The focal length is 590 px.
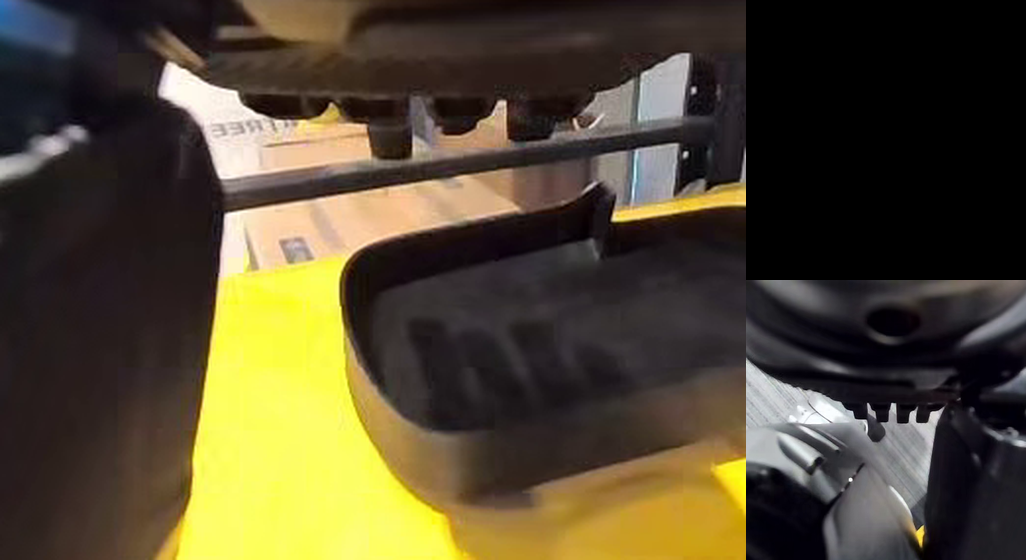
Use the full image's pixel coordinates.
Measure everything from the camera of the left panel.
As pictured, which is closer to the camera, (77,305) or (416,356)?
(77,305)

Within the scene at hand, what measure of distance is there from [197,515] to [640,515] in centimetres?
15.7

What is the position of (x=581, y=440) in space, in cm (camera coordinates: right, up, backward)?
(7.2, -5.5, -21.1)

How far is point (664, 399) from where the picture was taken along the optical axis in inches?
8.48

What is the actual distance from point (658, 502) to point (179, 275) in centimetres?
21.6

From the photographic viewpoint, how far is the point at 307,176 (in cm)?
43.4

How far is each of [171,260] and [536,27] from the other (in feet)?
0.14

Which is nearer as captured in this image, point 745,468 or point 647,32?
point 647,32

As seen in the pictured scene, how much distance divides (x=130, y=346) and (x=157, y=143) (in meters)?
0.02

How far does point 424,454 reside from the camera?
0.21 metres

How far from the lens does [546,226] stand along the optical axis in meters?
0.36

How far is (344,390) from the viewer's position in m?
0.28

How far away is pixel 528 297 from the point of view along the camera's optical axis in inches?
13.01

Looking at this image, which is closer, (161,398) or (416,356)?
(161,398)

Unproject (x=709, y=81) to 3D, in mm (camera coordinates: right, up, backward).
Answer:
(307, 180, -523)

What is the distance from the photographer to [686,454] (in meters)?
0.24

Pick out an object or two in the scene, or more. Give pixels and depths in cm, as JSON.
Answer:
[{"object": "housing", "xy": [625, 330], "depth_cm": 29.9}]

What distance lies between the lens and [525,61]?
0.214 feet
